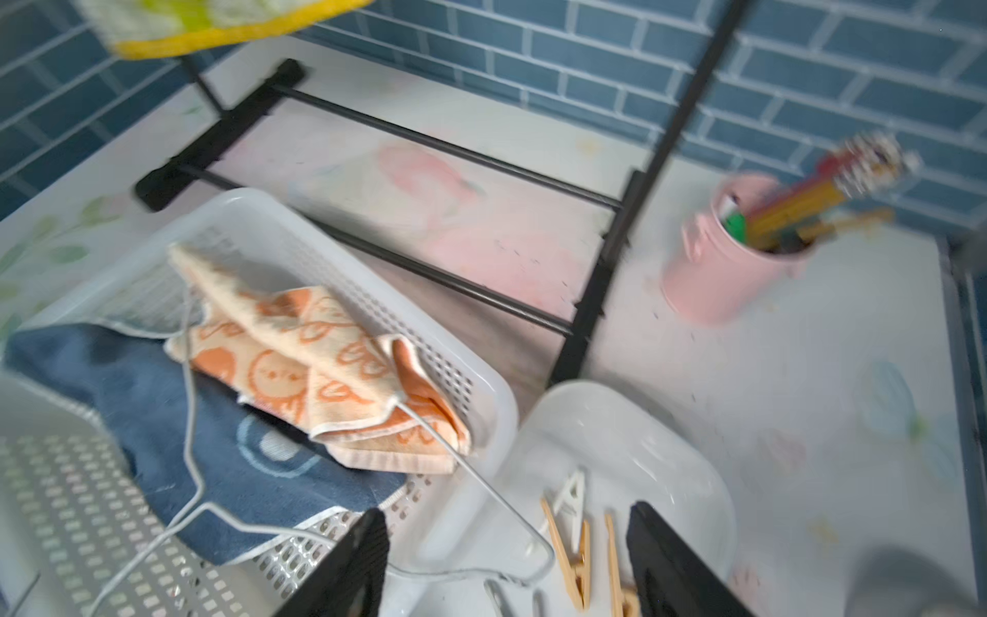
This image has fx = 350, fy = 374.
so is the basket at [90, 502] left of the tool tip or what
yep
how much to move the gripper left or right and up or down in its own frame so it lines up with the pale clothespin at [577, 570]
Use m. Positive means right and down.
0.062, 0.204
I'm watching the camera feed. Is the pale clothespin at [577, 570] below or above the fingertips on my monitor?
below
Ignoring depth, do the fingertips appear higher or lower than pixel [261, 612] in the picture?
higher
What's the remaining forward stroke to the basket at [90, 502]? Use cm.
10.9
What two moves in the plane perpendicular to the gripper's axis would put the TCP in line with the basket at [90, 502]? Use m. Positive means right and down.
-0.307, 0.140
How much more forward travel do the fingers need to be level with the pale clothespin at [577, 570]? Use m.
0.103
